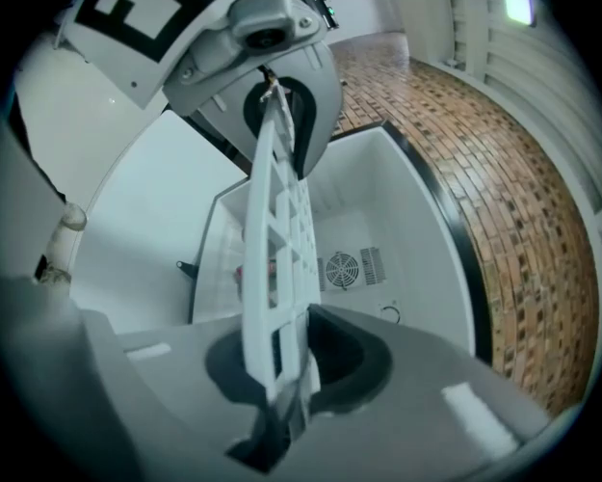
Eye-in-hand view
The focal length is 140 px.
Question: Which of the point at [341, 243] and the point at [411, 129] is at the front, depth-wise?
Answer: The point at [341, 243]

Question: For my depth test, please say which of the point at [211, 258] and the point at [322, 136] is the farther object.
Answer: The point at [211, 258]

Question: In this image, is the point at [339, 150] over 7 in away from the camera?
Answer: Yep

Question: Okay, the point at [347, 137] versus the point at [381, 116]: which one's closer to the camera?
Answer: The point at [347, 137]

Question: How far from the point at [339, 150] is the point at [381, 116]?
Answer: About 32.3 in

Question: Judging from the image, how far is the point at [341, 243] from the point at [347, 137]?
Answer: About 9.7 in

